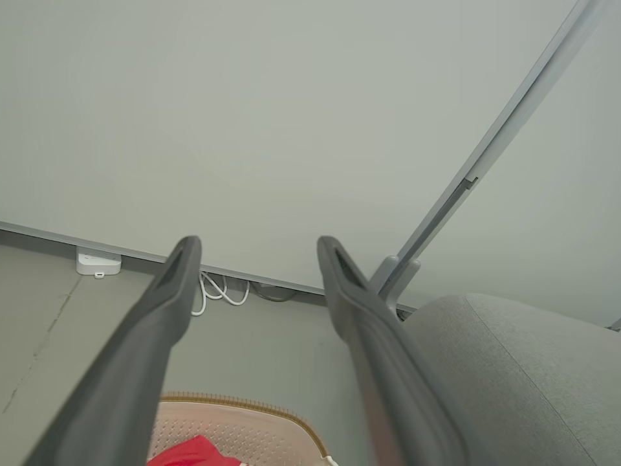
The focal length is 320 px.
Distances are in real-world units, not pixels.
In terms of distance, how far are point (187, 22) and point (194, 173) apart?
0.859 ft

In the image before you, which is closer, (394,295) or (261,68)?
(261,68)

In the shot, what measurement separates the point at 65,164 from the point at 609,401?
0.952m

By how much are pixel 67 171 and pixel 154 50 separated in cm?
28.7

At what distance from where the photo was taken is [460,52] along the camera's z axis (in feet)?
1.986

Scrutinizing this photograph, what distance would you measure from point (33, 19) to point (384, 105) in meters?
0.610

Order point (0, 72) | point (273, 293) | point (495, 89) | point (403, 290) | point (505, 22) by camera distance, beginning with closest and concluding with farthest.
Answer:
point (0, 72) < point (505, 22) < point (495, 89) < point (273, 293) < point (403, 290)

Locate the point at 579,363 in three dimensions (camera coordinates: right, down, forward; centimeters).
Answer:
(41.5, 20.2, 52.7)

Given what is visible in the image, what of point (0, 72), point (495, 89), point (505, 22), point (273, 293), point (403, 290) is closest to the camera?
point (0, 72)

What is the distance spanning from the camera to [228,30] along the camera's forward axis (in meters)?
0.486

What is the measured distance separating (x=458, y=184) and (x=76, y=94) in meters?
0.814

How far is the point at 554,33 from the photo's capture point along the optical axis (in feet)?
2.064

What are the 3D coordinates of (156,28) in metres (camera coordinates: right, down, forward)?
(-0.241, -0.325, 0.456)

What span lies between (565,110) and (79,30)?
0.971 metres

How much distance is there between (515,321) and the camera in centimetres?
58.3

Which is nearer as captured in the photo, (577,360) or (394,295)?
(577,360)

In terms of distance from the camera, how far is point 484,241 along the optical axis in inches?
36.57

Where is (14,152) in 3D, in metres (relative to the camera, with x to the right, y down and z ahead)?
(-0.539, -0.147, 0.496)

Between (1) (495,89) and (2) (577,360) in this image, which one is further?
(1) (495,89)

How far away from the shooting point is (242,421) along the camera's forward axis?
0.449 m

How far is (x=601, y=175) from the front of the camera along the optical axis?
0.878 metres

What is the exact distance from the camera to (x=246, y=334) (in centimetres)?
73.6

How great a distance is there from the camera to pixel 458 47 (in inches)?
23.58
